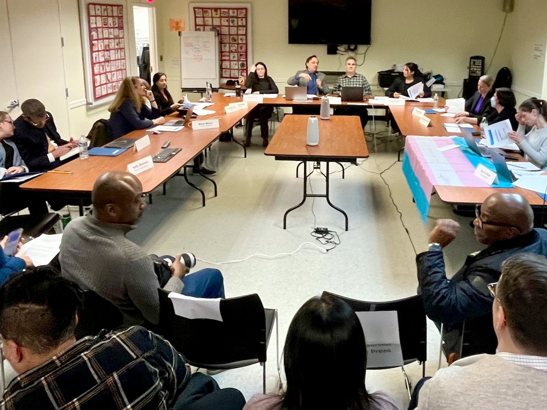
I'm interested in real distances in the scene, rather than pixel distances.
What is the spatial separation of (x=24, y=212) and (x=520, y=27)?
7287mm

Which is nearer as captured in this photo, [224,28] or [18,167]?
[18,167]

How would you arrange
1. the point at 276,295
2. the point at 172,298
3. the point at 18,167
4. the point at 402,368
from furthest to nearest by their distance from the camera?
the point at 18,167 → the point at 276,295 → the point at 402,368 → the point at 172,298

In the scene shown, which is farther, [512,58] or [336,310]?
[512,58]

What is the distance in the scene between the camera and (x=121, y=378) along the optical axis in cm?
133

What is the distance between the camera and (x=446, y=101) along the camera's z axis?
21.7ft

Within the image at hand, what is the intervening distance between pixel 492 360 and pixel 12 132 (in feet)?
12.1

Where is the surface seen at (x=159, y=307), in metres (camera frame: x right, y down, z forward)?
(-0.43, 0.39, 2.13)

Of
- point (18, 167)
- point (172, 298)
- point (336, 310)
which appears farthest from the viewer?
point (18, 167)

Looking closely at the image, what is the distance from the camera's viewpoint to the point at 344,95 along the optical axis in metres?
7.24

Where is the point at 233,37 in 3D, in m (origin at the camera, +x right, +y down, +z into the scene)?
(-0.68, -2.85, 9.52)

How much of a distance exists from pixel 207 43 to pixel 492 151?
660cm

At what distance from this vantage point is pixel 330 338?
1.16 m

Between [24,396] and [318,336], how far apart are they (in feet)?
2.16

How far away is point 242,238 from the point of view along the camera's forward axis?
4.28 m

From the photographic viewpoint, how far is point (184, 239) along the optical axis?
4.26m

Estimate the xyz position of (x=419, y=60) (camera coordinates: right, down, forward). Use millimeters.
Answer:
(2409, -2393, 9165)

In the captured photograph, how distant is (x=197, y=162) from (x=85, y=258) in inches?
151

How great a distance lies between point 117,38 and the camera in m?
7.95

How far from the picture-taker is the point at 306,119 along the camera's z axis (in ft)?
19.6

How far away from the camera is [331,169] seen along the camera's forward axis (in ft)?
21.0

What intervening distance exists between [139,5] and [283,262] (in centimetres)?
645

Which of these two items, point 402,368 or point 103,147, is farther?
point 103,147
